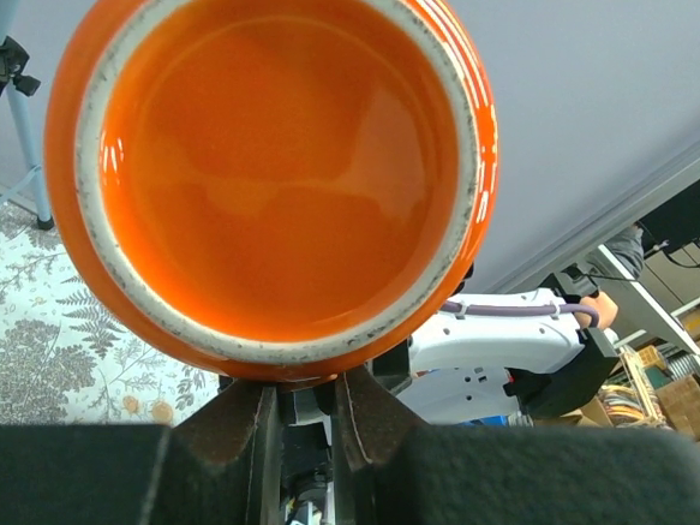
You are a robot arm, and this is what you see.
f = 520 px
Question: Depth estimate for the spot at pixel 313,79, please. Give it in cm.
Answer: The camera sees the spot at pixel 313,79 at a depth of 9.4 cm.

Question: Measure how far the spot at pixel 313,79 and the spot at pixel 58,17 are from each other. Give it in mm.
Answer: The distance of the spot at pixel 313,79 from the spot at pixel 58,17 is about 610 mm.

